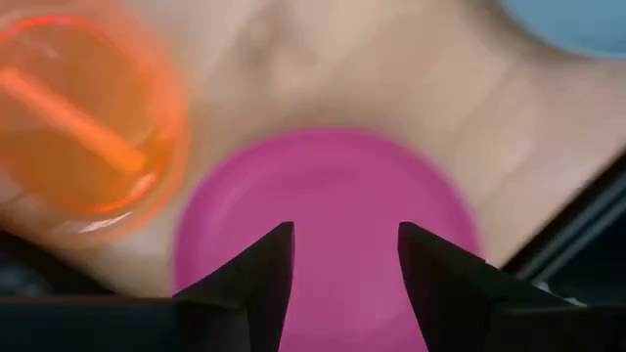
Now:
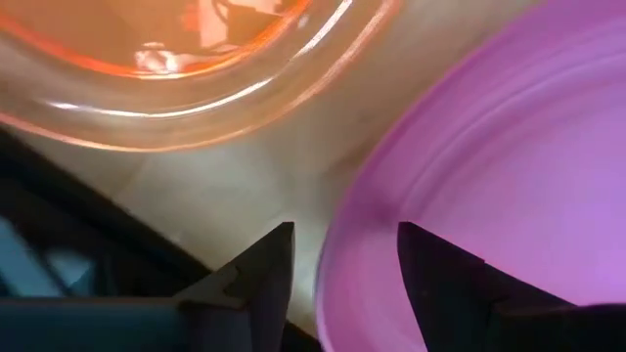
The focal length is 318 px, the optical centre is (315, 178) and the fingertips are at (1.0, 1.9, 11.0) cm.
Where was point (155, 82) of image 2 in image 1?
[105, 212]
